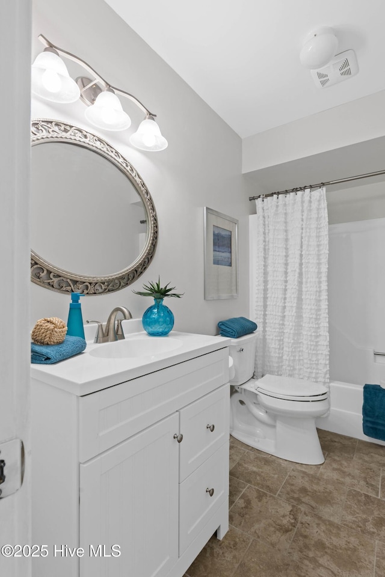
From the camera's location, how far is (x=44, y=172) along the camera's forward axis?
1.18m

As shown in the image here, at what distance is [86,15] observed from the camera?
1.32 m

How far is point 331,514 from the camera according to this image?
4.75ft

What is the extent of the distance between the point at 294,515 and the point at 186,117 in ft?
7.67

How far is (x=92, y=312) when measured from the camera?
1319 mm

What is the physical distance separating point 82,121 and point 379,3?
150 centimetres

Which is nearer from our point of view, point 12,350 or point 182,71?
point 12,350

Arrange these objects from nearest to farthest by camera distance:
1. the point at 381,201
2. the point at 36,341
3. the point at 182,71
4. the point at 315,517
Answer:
1. the point at 36,341
2. the point at 315,517
3. the point at 182,71
4. the point at 381,201

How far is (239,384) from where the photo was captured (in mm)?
2137

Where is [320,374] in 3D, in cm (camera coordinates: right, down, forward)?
(98, 66, 224)

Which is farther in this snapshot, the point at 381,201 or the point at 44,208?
the point at 381,201

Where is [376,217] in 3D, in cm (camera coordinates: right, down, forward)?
(164, -63, 261)

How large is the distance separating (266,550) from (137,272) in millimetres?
1368

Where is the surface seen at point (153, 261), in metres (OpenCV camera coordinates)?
(-0.22, -0.15, 1.64)

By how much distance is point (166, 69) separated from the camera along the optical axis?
174 cm

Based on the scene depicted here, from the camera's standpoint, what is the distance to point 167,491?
99cm

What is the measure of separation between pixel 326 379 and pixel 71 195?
213cm

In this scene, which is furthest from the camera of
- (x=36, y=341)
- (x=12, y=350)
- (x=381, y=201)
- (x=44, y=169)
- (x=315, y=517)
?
(x=381, y=201)

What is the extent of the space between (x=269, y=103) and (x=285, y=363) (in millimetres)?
1974

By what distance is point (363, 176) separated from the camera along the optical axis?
2.15m

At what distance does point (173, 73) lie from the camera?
5.90 feet

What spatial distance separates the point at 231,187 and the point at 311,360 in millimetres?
1527

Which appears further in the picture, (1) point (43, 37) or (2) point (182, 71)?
(2) point (182, 71)
